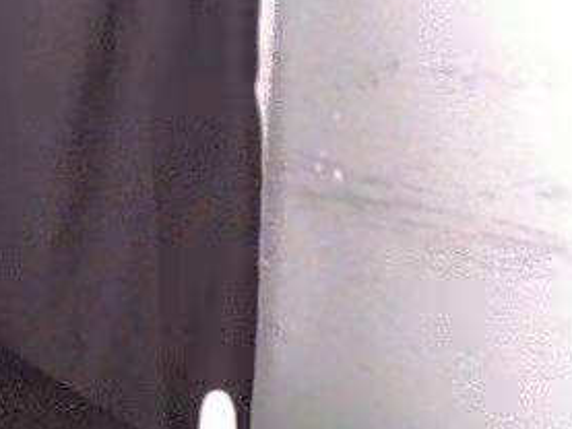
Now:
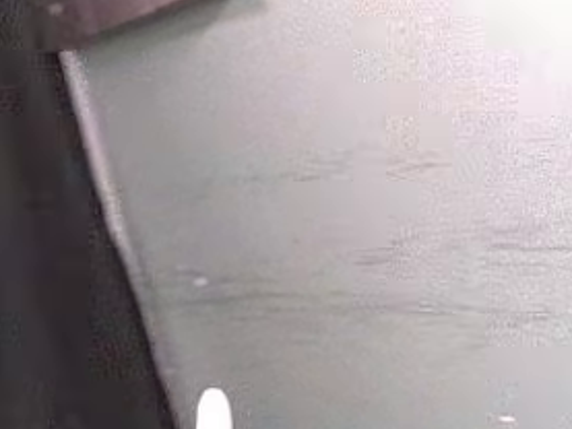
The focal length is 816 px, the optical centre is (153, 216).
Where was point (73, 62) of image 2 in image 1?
out of view
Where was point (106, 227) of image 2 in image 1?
[253, 92]
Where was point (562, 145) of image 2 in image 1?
out of view
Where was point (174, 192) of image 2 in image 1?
[342, 70]
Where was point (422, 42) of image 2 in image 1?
out of view
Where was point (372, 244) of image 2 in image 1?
[566, 176]
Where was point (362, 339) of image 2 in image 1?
[511, 280]
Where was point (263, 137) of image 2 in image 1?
[475, 27]
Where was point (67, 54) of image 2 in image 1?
out of view
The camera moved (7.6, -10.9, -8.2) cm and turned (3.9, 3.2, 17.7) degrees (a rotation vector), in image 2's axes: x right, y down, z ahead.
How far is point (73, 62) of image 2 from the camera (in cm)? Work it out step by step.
In image 1: out of view, so can't triangulate
Depth ~ 96.5 cm
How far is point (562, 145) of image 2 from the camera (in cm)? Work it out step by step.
In image 1: out of view, so can't triangulate
Depth ~ 63.1 cm
